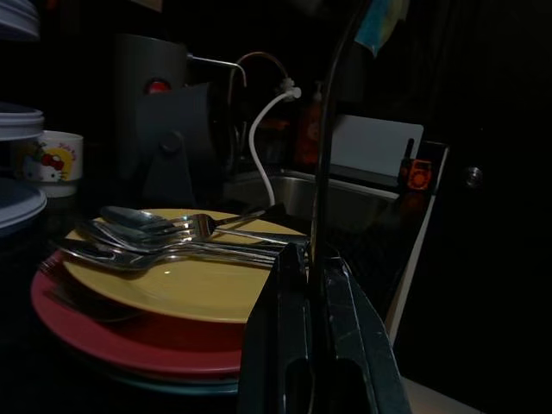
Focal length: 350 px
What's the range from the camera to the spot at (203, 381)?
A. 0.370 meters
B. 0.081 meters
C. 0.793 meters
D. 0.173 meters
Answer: D.
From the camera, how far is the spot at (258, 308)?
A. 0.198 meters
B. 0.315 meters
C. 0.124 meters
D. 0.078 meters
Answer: D.
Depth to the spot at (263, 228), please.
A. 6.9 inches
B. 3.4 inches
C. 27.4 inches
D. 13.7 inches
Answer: D.
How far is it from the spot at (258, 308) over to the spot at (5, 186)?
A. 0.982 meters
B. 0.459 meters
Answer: B.
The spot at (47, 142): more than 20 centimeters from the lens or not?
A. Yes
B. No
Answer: A.
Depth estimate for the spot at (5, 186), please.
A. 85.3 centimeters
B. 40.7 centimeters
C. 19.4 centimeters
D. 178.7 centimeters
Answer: B.
